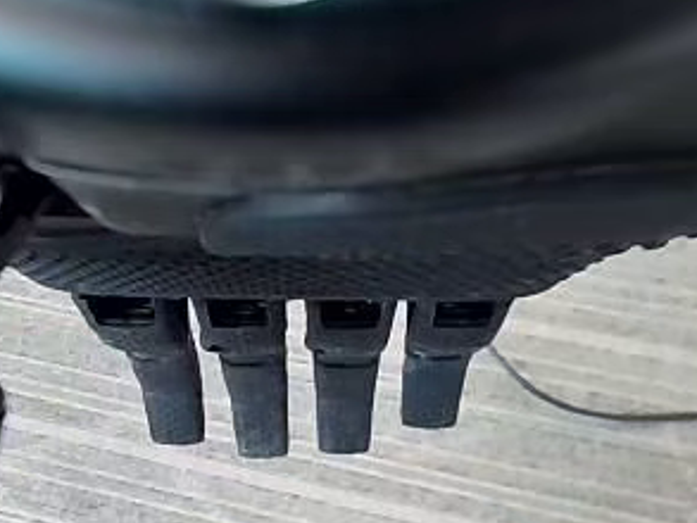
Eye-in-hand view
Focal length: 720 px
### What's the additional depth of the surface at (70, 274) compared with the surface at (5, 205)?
Approx. 2.6 cm.

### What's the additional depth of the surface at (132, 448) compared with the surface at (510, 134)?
Approx. 53.6 cm.

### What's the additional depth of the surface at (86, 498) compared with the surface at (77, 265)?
Approx. 49.6 cm.

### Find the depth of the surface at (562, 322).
Approx. 60.4 cm.

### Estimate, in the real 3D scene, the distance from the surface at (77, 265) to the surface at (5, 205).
Approx. 2.5 cm.

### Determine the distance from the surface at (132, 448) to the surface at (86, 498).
Approx. 5.7 cm.

